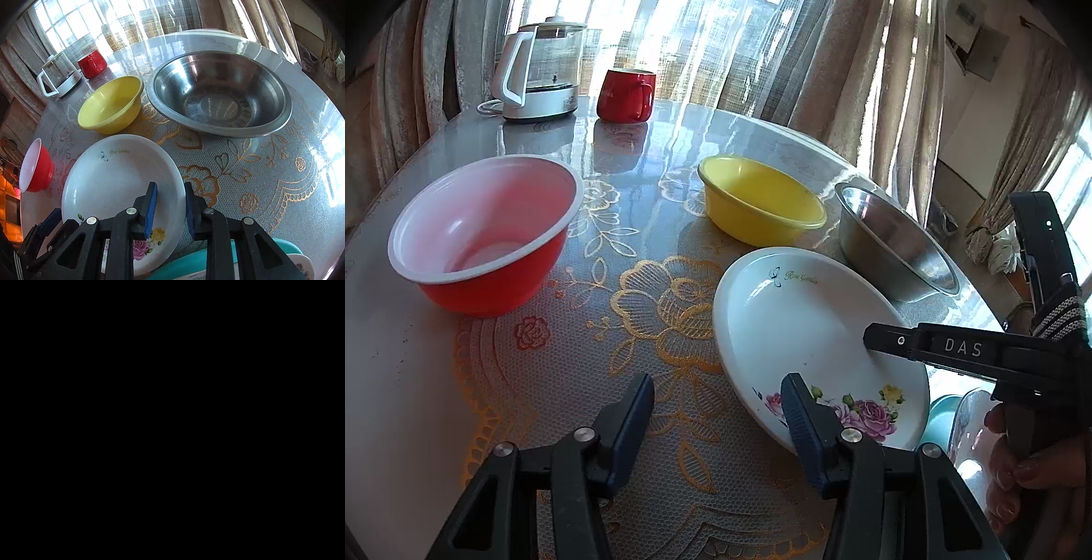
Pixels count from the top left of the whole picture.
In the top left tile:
| measured depth of pixel (276,195) | 0.100 meters. |
| pixel (158,108) depth estimate | 0.113 meters. |
| pixel (158,108) distance from the white plate at (120,183) | 0.091 meters. |
